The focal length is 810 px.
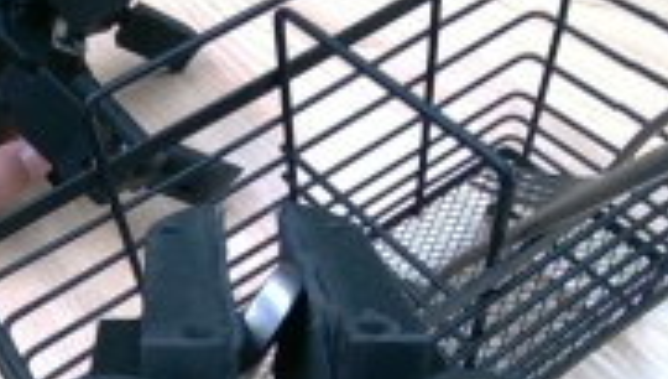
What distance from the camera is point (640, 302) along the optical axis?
28.2 cm

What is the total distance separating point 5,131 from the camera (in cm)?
31.6

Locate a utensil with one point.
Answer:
(269,310)

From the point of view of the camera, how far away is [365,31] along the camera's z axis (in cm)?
22.6

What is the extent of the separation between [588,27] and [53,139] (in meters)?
0.265

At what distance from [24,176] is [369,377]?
10.73 inches

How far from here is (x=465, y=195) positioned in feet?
1.118

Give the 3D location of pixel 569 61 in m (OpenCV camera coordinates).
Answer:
(0.107, -0.059, 0.405)

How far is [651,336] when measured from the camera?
308mm

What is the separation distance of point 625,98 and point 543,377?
17.0 centimetres

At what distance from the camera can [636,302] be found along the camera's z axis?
0.925ft

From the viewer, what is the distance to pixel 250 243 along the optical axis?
13.41 inches

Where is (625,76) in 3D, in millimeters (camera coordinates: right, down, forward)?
(129, -51, 398)

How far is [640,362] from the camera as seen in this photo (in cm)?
30.2
